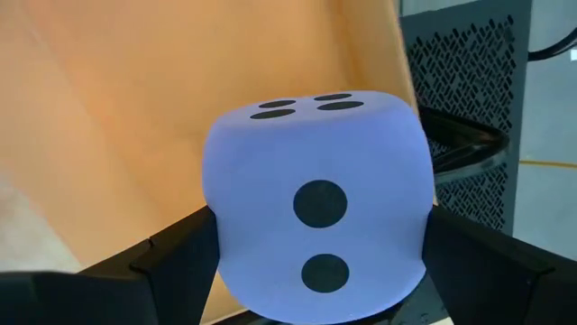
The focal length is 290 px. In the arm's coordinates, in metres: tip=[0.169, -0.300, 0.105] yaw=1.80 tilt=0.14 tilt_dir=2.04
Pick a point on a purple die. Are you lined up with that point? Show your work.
Purple die: pixel (315, 199)
Going straight down, the gripper lands at: (318, 214)
Gap right in the picture ≈ -0.005 m
Gap up in the picture ≈ 0.014 m
Picture right, in the arm's axes = (cos(yaw), sin(yaw)) = (cos(1.80), sin(1.80)) = (-0.227, 0.974)
Picture up, in the arm's axes = (-sin(yaw), cos(yaw)) = (-0.974, -0.227)
Move = gap right × picture right + gap up × picture up = -0.005 × (-0.227, 0.974) + 0.014 × (-0.974, -0.227) = (-0.013, -0.008) m
New position = tip + move = (0.169, -0.300) + (-0.013, -0.008) = (0.156, -0.308) m
Length of the move = √((-0.013)² + (-0.008)²) = 0.015 m
Lined up (within 0.02 m)? 0.015 < 0.02, so yes
